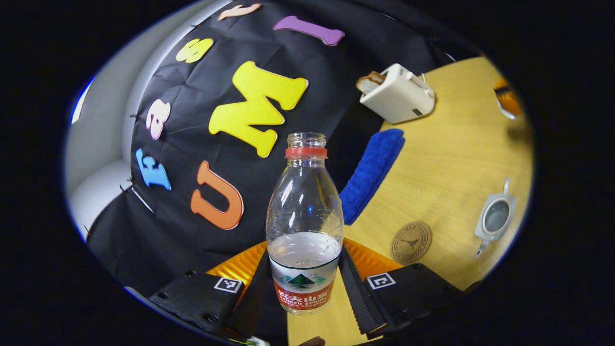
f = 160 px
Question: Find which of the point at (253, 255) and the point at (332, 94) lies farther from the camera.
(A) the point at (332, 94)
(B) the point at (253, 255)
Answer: (A)

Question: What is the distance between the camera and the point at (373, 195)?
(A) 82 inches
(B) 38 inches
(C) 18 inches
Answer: (C)

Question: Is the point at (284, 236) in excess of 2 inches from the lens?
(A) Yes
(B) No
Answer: (A)

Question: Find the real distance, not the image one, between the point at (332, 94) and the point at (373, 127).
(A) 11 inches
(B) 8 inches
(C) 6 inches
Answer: (B)

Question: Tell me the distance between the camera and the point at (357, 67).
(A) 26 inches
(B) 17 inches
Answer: (B)

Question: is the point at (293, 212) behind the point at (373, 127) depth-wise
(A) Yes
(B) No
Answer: (B)

